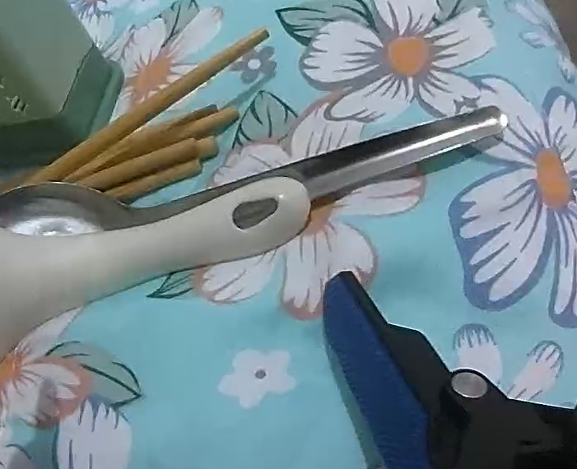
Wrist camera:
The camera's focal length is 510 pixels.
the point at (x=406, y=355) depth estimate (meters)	0.09
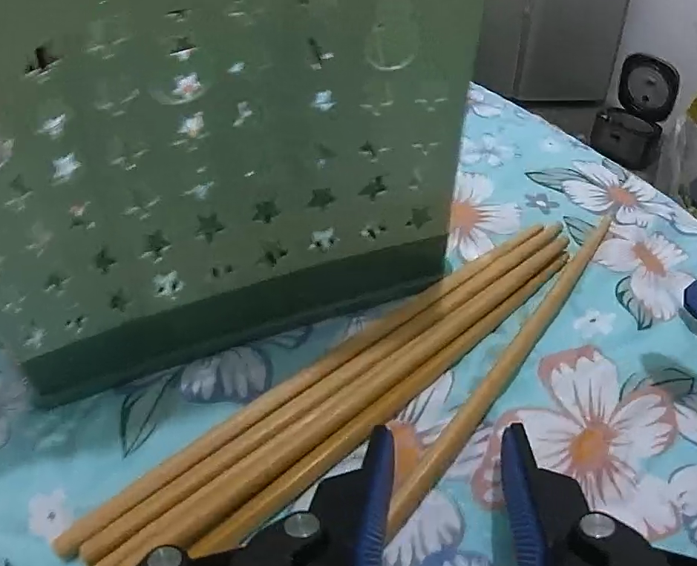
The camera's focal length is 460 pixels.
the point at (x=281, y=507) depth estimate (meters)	0.11
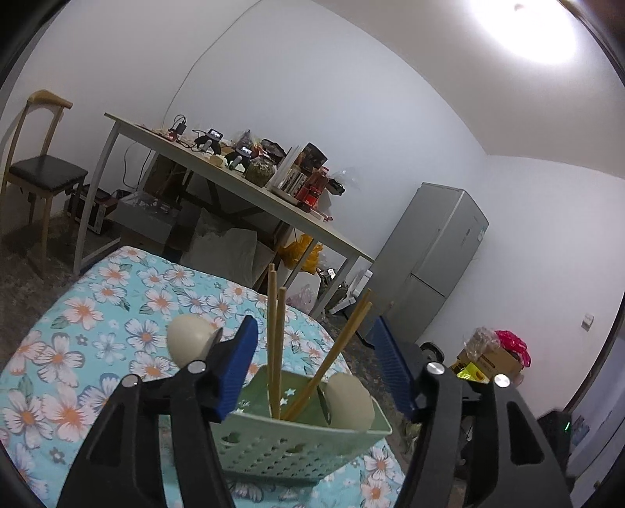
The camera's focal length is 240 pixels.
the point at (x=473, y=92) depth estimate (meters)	1.56
